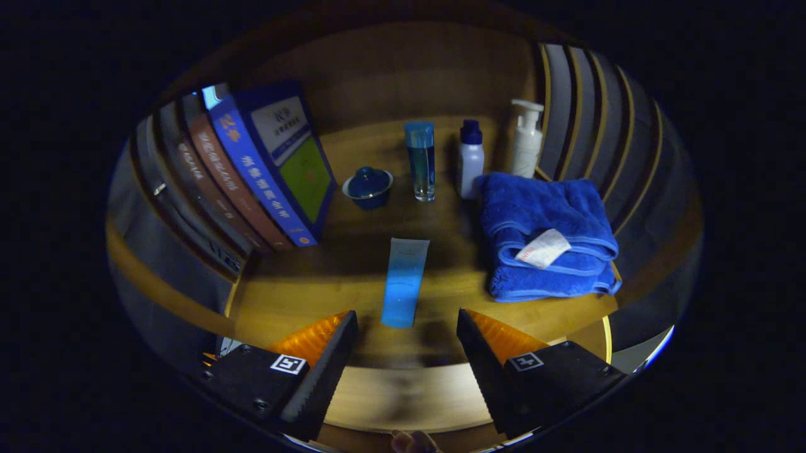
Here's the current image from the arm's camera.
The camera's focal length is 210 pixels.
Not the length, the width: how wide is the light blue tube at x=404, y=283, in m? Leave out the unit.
0.038
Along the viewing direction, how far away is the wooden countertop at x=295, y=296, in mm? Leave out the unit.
222
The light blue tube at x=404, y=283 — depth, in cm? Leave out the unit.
22.0
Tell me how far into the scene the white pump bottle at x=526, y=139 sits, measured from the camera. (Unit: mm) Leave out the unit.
220
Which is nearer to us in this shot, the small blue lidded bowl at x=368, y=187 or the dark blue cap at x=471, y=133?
dark blue cap
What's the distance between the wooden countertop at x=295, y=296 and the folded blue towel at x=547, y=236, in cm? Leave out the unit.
28.6
